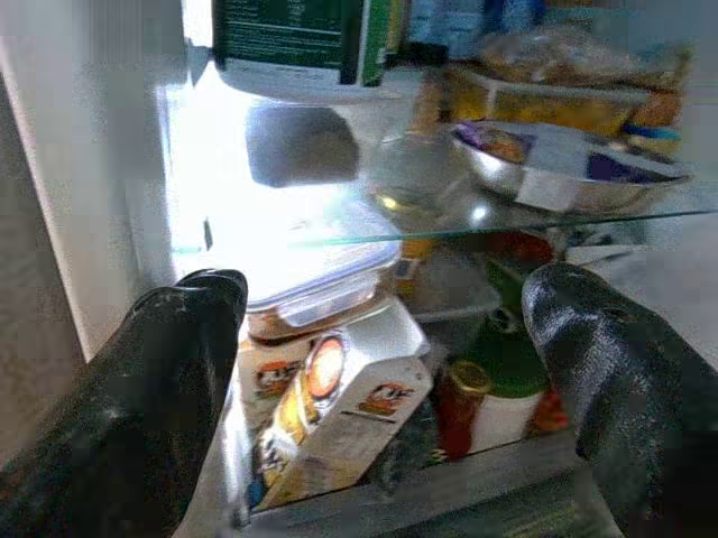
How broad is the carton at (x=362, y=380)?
9.2 cm wide.

